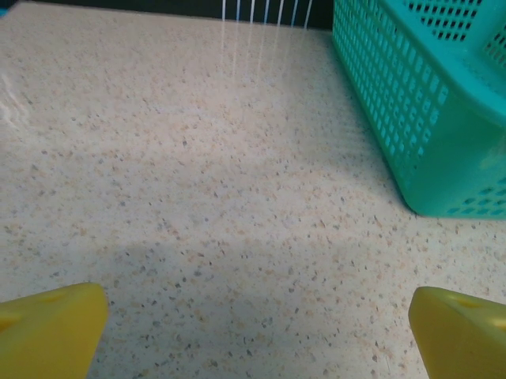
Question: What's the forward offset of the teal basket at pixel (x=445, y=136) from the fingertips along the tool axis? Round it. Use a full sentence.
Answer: Along the gripper's pointing direction, the teal basket at pixel (x=445, y=136) lies ahead of the fingertips by 0.09 m.

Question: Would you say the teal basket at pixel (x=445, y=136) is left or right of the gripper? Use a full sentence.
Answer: The lateral correction needed for the teal basket at pixel (x=445, y=136) is to the right.

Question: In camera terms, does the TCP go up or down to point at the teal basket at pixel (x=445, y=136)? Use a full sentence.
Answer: Aiming the end effector at the teal basket at pixel (x=445, y=136) requires, in the camera image, a move up.

